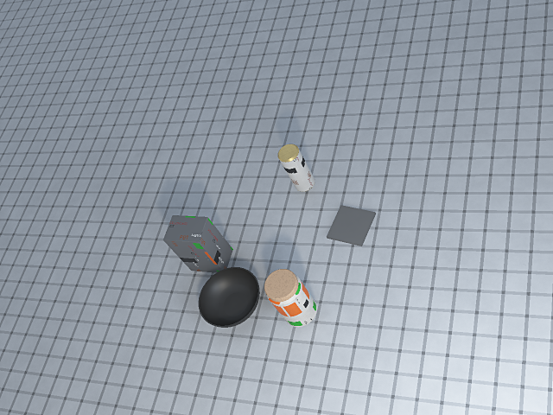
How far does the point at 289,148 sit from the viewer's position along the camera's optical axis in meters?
1.71

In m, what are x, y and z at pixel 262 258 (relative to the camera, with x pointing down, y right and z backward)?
(0.121, -0.034, -1.733)

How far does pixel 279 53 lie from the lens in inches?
82.92

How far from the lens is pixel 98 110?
2.25 metres

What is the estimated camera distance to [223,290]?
170.9 cm

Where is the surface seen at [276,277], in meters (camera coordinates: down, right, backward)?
(0.146, -0.001, -1.521)

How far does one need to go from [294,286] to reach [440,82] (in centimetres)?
70.0

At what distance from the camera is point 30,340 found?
1.84 m

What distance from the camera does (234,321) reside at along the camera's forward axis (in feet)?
5.43

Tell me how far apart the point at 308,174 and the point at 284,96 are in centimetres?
33.6

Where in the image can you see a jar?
[290, 297]

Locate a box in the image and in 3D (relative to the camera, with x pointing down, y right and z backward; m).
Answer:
(198, 243), at (0.081, -0.176, -1.632)

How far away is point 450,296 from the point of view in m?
1.51

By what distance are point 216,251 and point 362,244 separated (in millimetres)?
341

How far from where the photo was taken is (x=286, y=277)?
59.54 inches

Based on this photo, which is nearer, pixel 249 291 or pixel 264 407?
pixel 264 407

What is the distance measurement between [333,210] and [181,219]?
1.186 feet

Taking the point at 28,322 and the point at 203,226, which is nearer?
the point at 203,226

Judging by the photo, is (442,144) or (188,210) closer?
(442,144)
